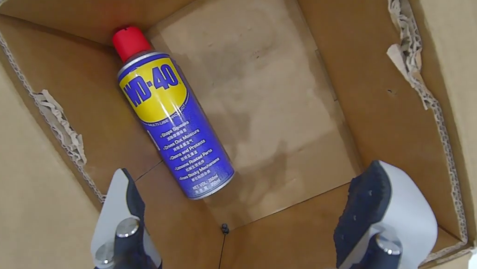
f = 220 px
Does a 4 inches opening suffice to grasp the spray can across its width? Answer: Yes.
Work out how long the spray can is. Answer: 7.6 inches.
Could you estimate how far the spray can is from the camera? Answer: 8.8 inches.
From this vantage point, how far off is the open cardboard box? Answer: 5.7 inches.
